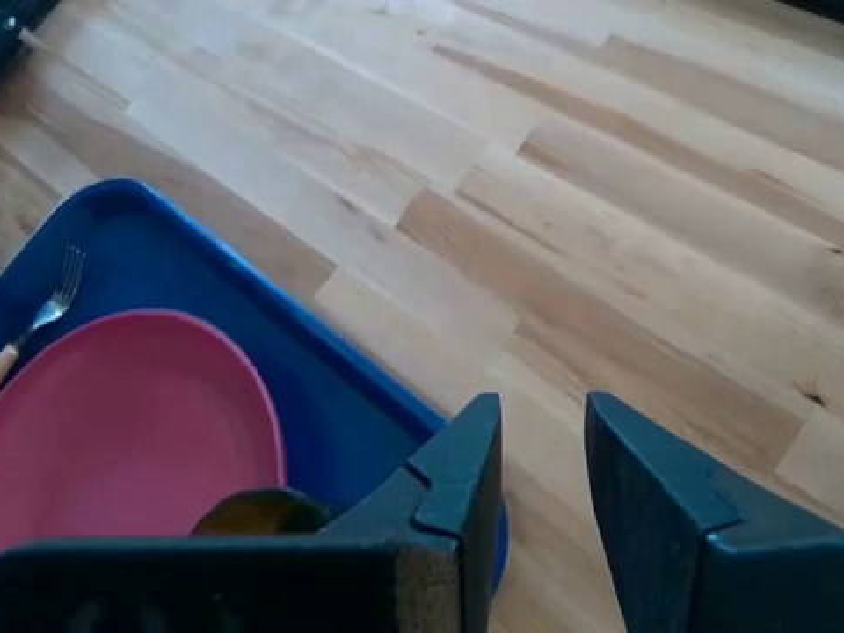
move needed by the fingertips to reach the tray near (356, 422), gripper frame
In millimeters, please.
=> Left 101 millimeters; down 141 millimeters; forward 232 millimeters.
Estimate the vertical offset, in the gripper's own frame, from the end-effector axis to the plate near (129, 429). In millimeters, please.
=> Down 165 millimeters.
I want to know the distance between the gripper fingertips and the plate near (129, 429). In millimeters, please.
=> ~411 millimeters.
